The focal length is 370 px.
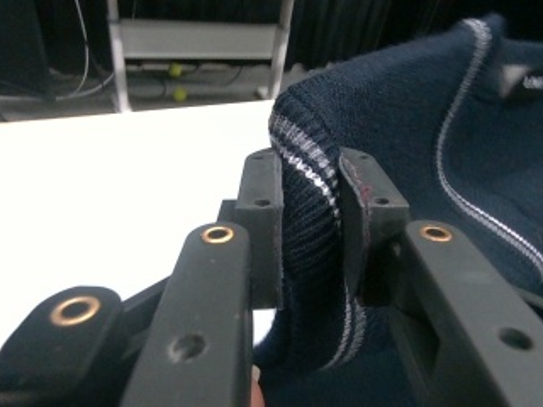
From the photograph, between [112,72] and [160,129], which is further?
[112,72]

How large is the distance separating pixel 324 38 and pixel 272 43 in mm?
554

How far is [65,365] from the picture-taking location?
52mm

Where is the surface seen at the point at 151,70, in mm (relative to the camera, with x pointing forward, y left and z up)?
(1913, 613, 684)

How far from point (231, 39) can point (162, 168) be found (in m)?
1.480

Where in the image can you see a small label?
[531,80]

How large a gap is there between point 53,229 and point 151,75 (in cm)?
182.6

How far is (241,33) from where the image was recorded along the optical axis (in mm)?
1651

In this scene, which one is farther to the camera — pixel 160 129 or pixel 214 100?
pixel 214 100

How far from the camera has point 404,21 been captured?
199.4 centimetres

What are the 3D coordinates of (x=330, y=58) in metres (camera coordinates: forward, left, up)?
(2.233, -0.358, 0.886)

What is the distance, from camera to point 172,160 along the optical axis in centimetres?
36.2

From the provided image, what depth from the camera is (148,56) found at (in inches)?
61.18

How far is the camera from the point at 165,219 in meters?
0.301

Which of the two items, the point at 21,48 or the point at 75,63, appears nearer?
the point at 21,48

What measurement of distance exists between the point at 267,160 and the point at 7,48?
1637 millimetres

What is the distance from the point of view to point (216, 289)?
6.3cm

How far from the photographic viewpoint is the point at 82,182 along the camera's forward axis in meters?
0.319
